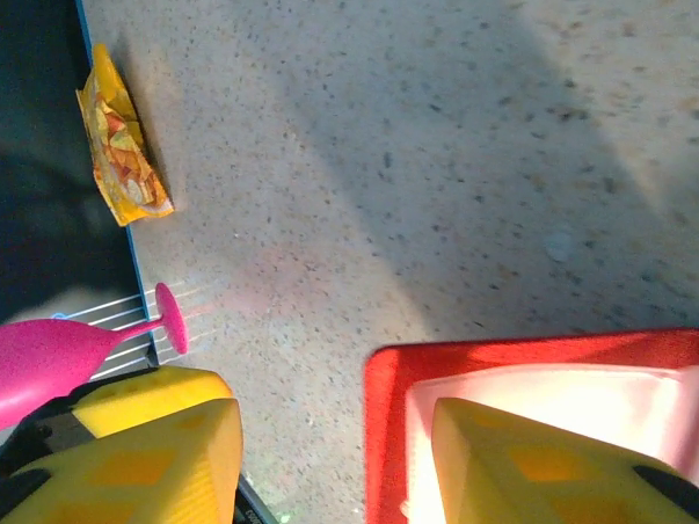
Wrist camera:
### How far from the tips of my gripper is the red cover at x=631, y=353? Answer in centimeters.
about 6.7 cm

